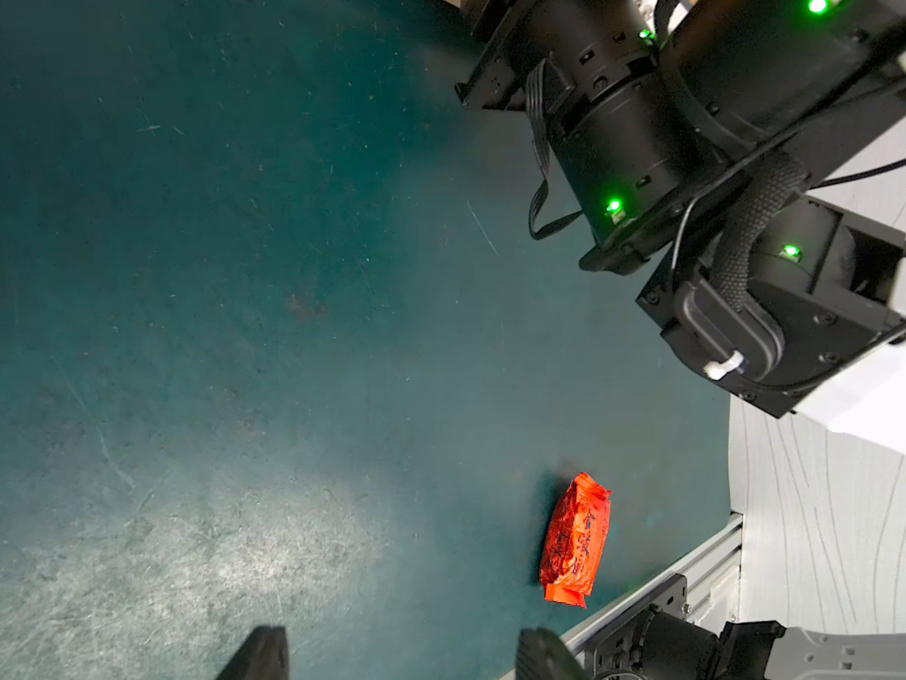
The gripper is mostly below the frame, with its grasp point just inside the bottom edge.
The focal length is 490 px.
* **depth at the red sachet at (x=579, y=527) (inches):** 14.9
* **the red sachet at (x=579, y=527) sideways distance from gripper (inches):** 5.3 to the right
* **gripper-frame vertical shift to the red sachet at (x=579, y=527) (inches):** 7.0 down
